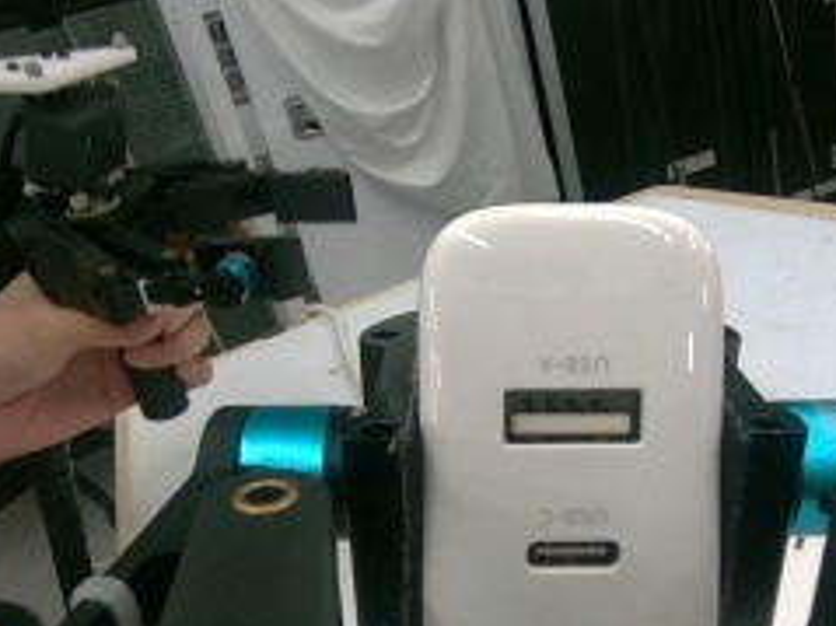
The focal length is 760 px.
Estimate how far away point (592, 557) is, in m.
0.091
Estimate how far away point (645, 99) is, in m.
1.703
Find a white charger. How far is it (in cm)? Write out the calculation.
Position in the image: (571, 330)
Endpoints: (424, 461), (718, 461)
Apparent size = 718 - 424 = 294 px
Actual size: about 3.5 cm
Depth = focal length * actual size / apparent size = 760 * 3.5 / 294 = 9.0 cm
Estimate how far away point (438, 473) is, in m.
0.090
